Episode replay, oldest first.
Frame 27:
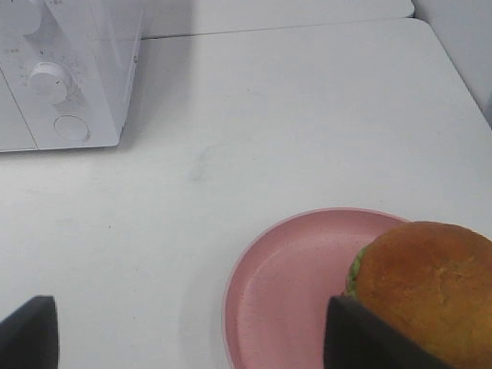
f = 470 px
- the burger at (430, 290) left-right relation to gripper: right
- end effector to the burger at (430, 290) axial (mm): 149
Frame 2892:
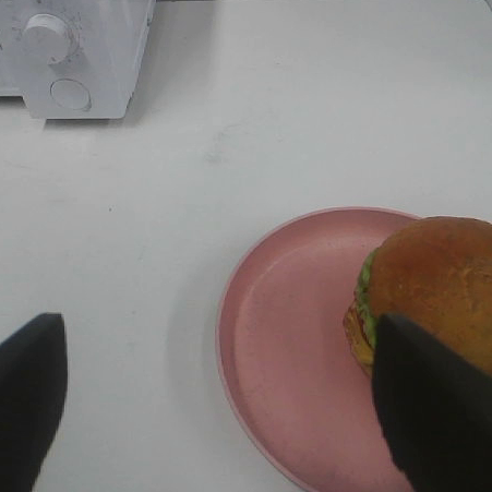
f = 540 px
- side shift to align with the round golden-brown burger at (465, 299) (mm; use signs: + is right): +126
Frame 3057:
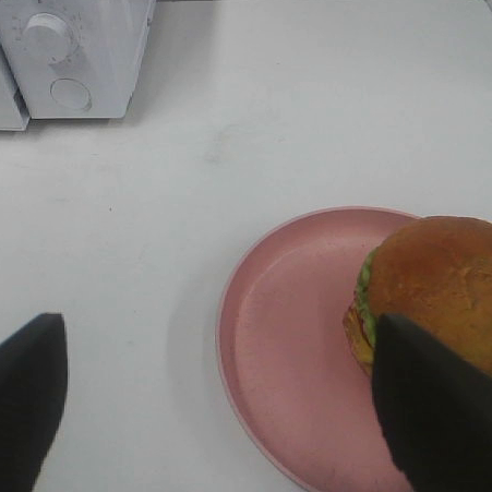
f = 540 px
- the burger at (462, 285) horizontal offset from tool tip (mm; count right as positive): +126
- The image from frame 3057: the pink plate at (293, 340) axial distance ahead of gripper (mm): 215
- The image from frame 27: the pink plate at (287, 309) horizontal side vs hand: right
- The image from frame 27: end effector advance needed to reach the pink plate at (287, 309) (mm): 232
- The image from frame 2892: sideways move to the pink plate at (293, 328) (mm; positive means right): +54
